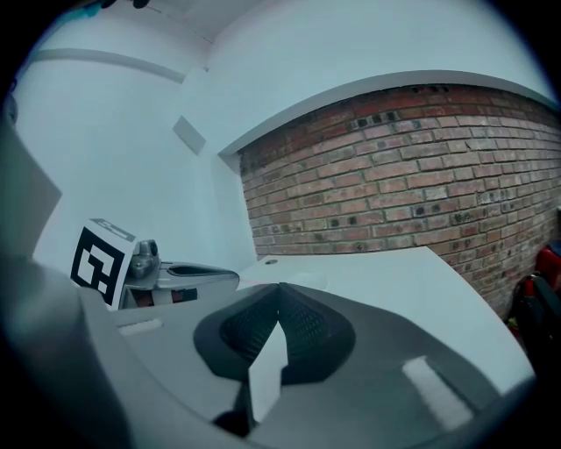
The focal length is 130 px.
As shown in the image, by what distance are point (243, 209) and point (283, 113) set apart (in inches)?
22.46

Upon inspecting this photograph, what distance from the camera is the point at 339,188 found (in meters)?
0.541

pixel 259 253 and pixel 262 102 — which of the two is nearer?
pixel 262 102

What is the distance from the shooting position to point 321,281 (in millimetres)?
266

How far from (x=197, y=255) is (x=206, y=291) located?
691 mm

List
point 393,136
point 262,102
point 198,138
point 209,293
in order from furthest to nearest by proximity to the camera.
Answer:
point 198,138, point 262,102, point 393,136, point 209,293

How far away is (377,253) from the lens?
474 mm

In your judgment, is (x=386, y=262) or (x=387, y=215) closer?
(x=386, y=262)

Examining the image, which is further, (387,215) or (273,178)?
(273,178)

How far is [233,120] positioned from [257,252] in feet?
2.578

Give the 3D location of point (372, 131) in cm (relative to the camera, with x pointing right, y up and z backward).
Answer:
(37.9, 38.0, -42.5)

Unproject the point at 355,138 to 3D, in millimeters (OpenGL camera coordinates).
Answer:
(316, 362, -466)

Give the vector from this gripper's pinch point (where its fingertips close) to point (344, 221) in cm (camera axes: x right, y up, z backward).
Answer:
(28.3, 5.9, -44.4)

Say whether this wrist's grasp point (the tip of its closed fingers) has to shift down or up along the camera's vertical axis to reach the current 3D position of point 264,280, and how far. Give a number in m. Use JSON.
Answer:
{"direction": "down", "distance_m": 0.174}

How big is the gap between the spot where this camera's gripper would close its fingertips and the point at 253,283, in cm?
43.1

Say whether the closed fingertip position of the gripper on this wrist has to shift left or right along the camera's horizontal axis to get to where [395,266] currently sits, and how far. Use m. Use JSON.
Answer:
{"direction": "right", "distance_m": 0.390}

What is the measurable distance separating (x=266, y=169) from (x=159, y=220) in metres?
0.635

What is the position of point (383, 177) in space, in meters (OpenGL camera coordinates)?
(0.410, 0.182, -0.440)

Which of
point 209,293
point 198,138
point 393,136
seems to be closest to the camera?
point 209,293

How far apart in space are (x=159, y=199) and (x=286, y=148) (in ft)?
2.340

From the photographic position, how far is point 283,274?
0.512m

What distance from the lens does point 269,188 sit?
0.722 meters

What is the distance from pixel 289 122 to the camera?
1.949 ft

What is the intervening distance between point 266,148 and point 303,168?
0.266 m

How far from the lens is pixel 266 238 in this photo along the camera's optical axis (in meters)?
0.785

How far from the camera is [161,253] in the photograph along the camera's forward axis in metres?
0.527

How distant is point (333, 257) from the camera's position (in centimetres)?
57.0
